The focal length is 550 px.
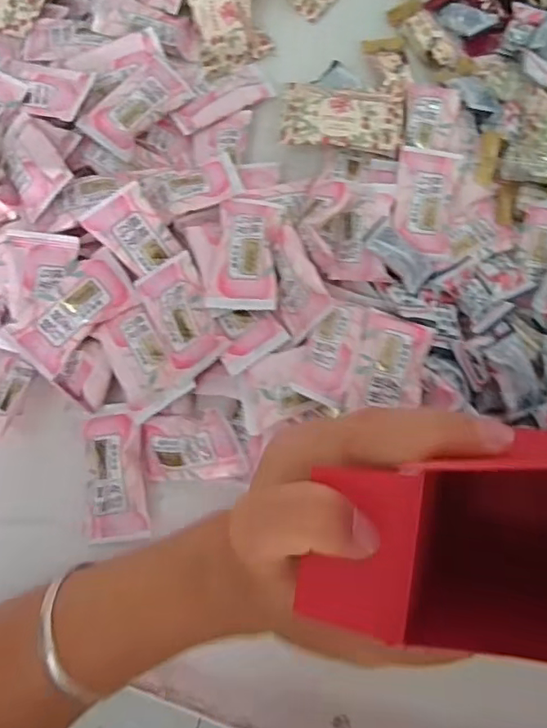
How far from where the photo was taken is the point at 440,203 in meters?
0.323

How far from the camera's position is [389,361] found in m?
0.304

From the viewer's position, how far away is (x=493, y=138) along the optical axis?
1.066ft

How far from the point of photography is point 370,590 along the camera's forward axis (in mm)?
163

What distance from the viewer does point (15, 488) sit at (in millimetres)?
370

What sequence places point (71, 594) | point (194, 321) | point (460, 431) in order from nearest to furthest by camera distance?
1. point (460, 431)
2. point (71, 594)
3. point (194, 321)

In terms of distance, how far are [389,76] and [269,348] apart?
0.210 metres

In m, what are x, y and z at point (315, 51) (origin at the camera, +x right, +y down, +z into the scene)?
(0.031, -0.239, 0.380)

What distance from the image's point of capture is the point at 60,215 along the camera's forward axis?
340 millimetres

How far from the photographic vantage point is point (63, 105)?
13.62 inches

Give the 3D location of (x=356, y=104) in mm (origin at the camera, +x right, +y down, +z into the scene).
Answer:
(55, -176, 342)

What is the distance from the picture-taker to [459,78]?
1.146 ft

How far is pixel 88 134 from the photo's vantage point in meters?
0.361

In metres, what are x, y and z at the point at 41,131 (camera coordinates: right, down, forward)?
(-0.152, -0.155, 0.350)

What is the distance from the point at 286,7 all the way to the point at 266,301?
0.815ft

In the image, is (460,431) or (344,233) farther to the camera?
(344,233)

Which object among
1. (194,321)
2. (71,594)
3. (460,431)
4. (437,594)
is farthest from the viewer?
(194,321)

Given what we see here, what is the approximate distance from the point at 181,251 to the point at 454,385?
180mm

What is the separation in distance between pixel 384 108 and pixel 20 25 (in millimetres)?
264

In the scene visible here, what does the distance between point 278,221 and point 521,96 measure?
18.4 cm

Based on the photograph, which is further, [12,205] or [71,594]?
[12,205]

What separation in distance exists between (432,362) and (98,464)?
205 millimetres

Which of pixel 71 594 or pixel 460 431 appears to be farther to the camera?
pixel 71 594
